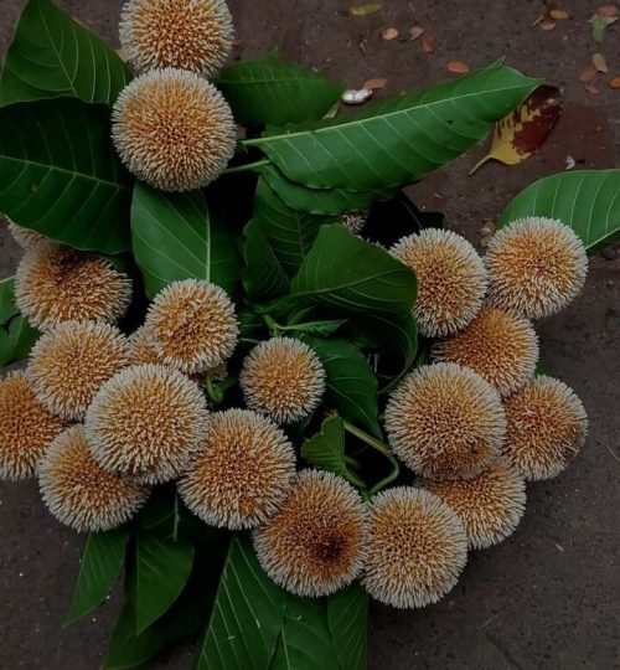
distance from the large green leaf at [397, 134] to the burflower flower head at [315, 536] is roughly 184 mm
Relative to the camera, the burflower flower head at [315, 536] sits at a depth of 477 mm.
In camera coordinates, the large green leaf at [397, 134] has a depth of 511 mm.
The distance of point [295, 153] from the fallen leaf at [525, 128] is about 239 mm.
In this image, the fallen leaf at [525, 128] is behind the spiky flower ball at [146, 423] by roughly 258 mm.
